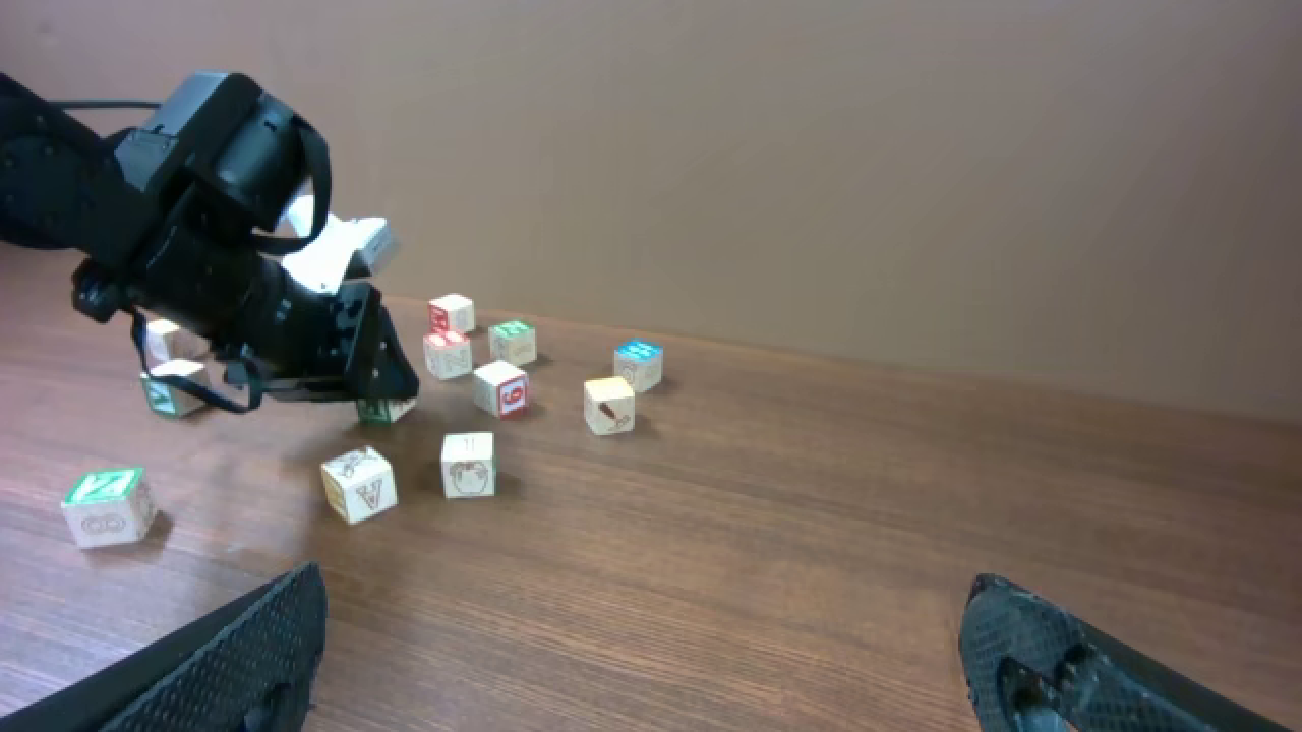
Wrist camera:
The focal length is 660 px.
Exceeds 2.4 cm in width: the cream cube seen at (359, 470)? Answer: Yes.
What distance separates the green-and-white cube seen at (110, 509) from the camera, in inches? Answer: I'd estimate 13.9 in.
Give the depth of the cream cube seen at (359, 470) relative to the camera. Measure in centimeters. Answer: Looks like 38.2 cm.
